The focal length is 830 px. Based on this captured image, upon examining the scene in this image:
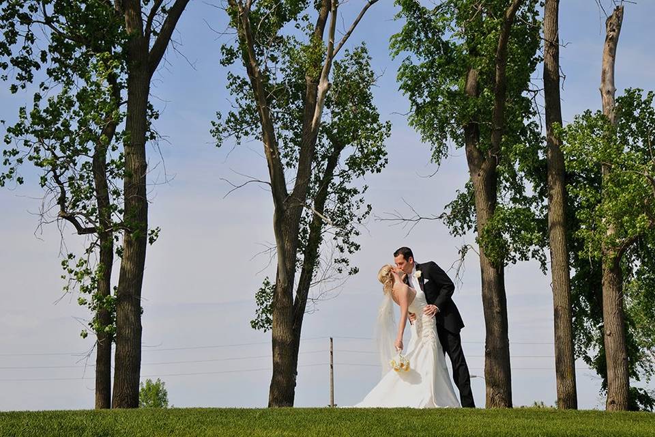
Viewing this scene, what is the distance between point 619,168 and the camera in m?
20.9

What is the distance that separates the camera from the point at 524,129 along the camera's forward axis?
22.9 metres

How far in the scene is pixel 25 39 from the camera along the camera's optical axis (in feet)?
65.2

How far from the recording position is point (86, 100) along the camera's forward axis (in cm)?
1820

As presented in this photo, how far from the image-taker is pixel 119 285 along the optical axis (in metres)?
18.7

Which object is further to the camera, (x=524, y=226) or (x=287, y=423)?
(x=524, y=226)

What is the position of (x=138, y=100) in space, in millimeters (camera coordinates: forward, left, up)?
(19359, 4395, 2748)

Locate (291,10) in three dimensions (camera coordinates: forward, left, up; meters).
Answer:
(22.59, 0.97, 5.63)

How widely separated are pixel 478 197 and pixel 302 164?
4.89 m

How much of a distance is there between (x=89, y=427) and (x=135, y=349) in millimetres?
6914

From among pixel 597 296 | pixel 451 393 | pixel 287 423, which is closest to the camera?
pixel 287 423

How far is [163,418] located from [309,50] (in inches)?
423

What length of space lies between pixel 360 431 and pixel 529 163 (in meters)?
12.0

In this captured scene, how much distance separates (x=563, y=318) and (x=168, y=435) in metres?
12.1

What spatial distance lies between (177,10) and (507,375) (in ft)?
40.4

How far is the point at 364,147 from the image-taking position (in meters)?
22.9

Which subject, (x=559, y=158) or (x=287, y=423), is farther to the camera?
(x=559, y=158)

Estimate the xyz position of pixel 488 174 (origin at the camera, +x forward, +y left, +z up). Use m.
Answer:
(22.19, -4.27, 1.17)

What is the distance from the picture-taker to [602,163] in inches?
843

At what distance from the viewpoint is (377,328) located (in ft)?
52.2

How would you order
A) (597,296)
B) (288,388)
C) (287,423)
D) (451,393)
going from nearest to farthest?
(287,423), (451,393), (288,388), (597,296)

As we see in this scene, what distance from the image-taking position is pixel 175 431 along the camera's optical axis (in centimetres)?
1169
